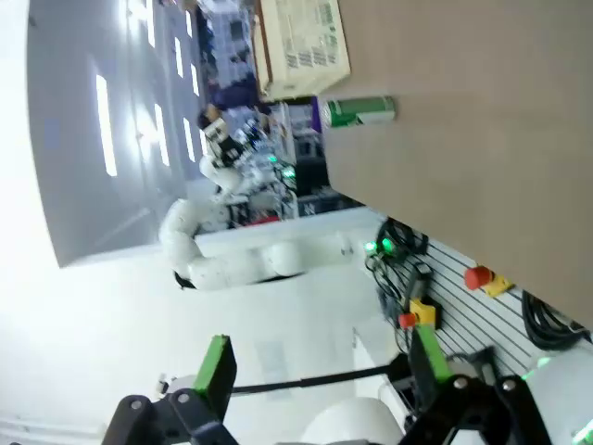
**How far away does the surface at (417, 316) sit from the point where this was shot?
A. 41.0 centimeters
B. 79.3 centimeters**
B. 79.3 centimeters

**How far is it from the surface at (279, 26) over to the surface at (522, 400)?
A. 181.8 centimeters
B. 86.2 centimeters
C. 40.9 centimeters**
B. 86.2 centimeters

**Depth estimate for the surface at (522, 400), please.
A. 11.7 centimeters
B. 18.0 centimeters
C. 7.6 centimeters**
C. 7.6 centimeters

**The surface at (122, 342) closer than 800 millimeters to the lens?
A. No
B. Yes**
A. No

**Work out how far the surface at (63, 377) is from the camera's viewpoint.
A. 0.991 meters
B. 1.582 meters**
B. 1.582 meters

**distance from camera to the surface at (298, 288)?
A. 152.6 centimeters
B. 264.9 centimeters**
A. 152.6 centimeters

